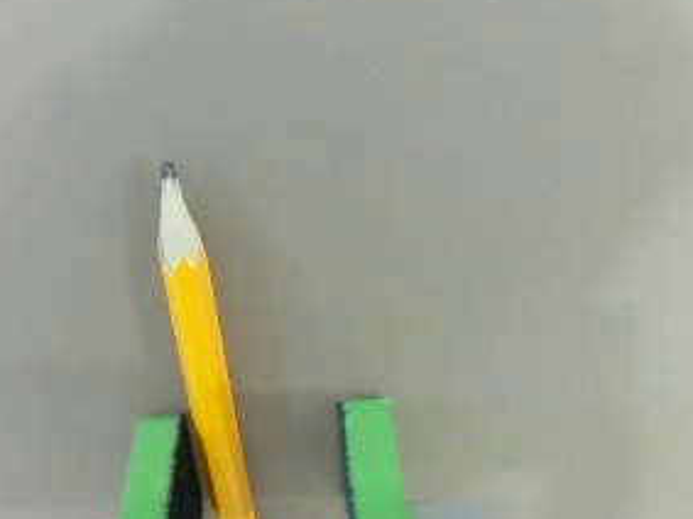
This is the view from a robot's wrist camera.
The camera's distance to point [15, 67] comes out to 129 mm.
Between point [172, 140] and point [664, 407], the more distant from the lens is point [664, 407].
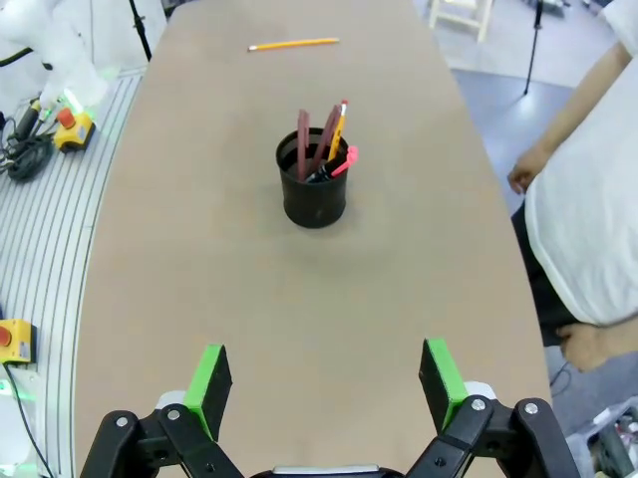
The camera's distance to point [484, 119] comes out to 1859 mm.
Between point [457, 406] and point [264, 431], the more distant from the lens is point [264, 431].
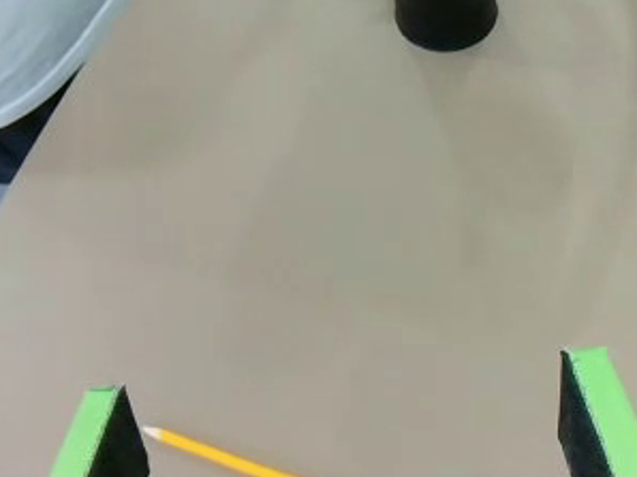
The camera's distance to point [180, 152] comes out to 588 mm.
Between point [3, 279] and point [18, 22], the more distant from the lens is point [18, 22].
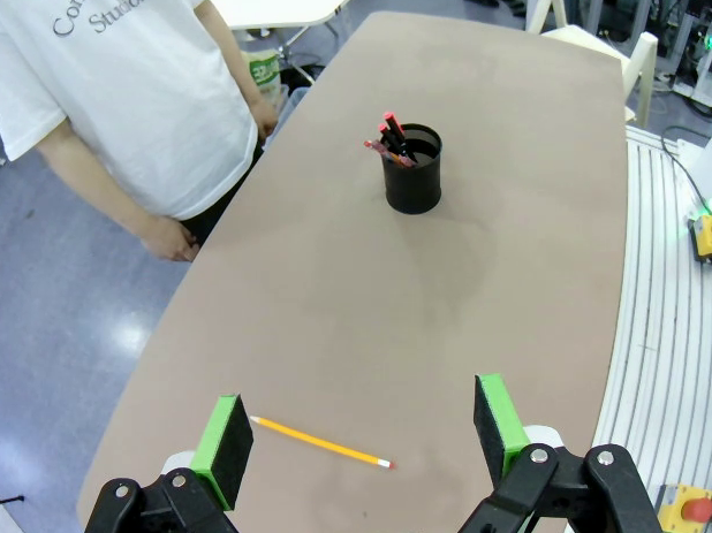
The camera's distance to point [620, 190] comes out to 562 mm.
Between point [531, 109] and point [78, 387], the more distant from the lens is point [78, 387].
